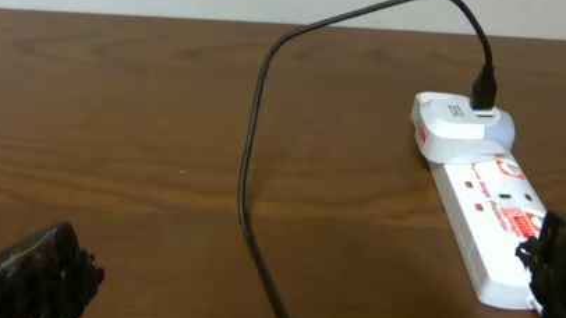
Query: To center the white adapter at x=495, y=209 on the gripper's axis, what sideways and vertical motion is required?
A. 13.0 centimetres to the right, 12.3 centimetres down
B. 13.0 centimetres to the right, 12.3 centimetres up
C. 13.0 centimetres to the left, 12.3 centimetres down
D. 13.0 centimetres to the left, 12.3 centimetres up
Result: A. 13.0 centimetres to the right, 12.3 centimetres down
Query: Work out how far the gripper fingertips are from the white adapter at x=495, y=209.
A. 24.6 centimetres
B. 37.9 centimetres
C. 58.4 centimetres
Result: A. 24.6 centimetres
